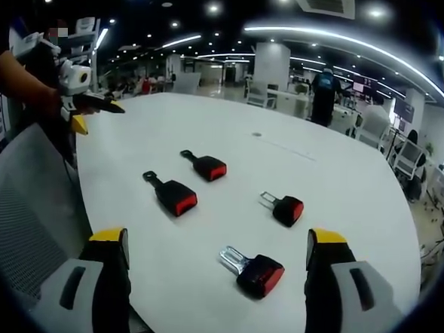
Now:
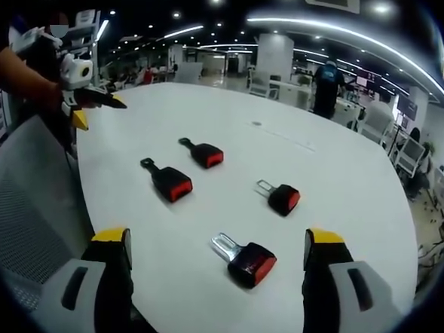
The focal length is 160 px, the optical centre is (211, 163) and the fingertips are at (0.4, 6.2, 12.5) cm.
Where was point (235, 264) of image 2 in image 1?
[244, 276]
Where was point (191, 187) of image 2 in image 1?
[195, 201]
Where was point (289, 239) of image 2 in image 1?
[294, 249]
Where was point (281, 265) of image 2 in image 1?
[288, 275]
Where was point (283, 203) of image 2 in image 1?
[287, 214]
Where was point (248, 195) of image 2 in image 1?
[252, 207]
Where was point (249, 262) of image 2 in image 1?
[258, 274]
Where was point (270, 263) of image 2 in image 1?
[279, 274]
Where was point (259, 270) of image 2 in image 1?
[268, 282]
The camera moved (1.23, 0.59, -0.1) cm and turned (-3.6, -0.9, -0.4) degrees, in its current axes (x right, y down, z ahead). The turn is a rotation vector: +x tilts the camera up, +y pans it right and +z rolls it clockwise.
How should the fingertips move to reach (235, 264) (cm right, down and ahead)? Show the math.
In image 1: (244, 276)
Lens distortion: too large to triangulate
Depth by eye ~ 16.0 cm
Right of the camera ~ 2.9 cm
Down from the camera ~ 12.0 cm
From the fingertips = (right, down, depth) - fingertips = (2.9, 12.0, 16.0) - (0.4, 6.2, 12.5) = (2.5, 5.8, 3.5) cm
Would closing now pinch that exact spot? no
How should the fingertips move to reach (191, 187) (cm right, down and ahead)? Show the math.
In image 1: (195, 201)
Lens distortion: small
With the camera's turn undone = (195, 201) rotated by (3.6, 0.9, 0.4) degrees = (197, 190)
Parallax in x = 197 - 191 = 6 px, too small to triangulate
Depth by eye ~ 28.4 cm
Right of the camera = (x - centre x) * depth / focal length = (191 - 211) * 28.4 / 160 = -3.5 cm
Down from the camera = (y - centre y) * depth / focal length = (187 - 163) * 28.4 / 160 = 4.3 cm
From the fingertips = (right, down, depth) - fingertips = (-3.5, 4.3, 28.4) - (0.4, 6.2, 12.5) = (-3.9, -1.9, 15.9) cm
Would closing now pinch that exact spot? no
